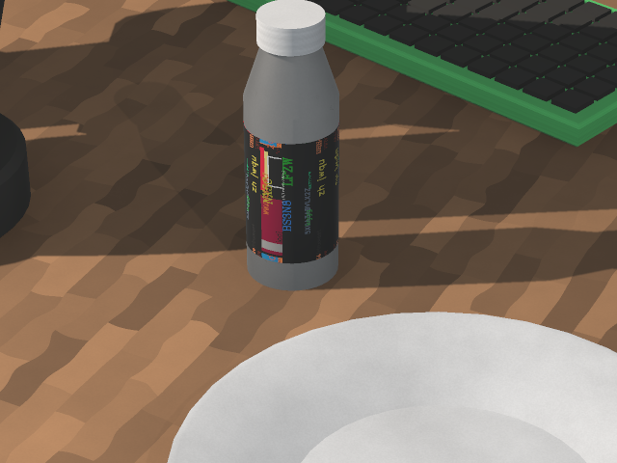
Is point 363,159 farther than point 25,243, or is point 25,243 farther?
point 363,159

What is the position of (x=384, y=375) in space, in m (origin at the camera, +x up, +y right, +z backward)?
(-0.061, 0.032, -0.784)

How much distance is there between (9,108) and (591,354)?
1.241ft

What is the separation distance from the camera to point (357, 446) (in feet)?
2.474

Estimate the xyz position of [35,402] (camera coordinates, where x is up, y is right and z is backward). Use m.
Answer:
(-0.072, -0.116, -0.786)

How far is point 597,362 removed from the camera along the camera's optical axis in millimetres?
780

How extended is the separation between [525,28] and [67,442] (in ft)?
1.360

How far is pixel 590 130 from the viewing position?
0.970 m

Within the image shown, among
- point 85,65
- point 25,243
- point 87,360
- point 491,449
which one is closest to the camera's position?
point 491,449

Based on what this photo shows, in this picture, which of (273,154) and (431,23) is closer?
(273,154)

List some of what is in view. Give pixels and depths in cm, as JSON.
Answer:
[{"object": "bottle", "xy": [291, 150], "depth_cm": 81.8}]

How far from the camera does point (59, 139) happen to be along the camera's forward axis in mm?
978

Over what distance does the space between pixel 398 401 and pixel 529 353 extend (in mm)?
61

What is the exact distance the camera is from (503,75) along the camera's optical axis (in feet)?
3.286

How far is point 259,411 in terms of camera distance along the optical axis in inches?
29.88

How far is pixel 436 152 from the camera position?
96.5cm

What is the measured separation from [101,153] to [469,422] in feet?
0.948

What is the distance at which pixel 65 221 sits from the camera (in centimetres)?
90.9
